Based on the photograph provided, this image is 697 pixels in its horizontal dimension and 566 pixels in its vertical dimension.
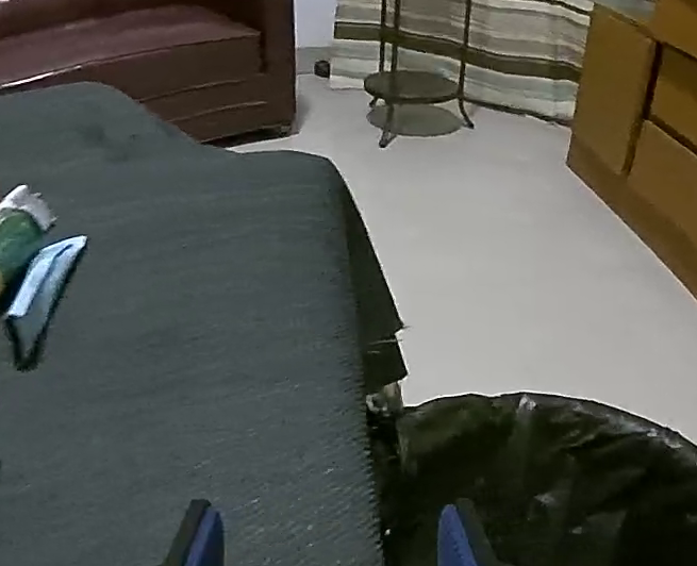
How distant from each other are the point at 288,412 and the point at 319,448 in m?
0.018

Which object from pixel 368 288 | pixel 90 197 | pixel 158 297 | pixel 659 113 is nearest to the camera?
pixel 158 297

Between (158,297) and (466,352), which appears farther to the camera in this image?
(466,352)

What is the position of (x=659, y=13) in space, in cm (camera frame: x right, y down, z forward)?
(64.2, -57.9, 118.5)

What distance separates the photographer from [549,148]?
6.134ft

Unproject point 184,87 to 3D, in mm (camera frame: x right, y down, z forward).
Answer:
(-427, -524, 1657)

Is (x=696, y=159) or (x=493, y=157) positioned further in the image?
(x=493, y=157)

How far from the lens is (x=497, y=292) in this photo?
4.203 ft

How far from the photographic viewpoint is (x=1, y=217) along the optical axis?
0.850 feet

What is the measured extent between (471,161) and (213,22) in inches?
32.28

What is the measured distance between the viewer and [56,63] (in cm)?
151.0

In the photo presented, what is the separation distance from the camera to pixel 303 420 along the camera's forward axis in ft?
0.652

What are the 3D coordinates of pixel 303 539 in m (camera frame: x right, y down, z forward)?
(-0.012, 0.067, 0.163)

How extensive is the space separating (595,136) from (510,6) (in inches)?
22.06

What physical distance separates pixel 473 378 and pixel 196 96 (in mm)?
1082

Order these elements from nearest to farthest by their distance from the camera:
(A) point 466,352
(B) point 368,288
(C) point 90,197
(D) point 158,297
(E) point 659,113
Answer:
1. (D) point 158,297
2. (C) point 90,197
3. (B) point 368,288
4. (A) point 466,352
5. (E) point 659,113

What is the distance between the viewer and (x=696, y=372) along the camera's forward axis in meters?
1.089

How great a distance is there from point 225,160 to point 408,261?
1.019 m

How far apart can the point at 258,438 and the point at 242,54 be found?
1645mm

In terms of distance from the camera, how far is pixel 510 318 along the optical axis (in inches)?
47.67

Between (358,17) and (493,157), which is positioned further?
(358,17)

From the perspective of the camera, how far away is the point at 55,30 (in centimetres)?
174.1

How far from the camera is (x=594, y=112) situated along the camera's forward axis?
1.558 metres
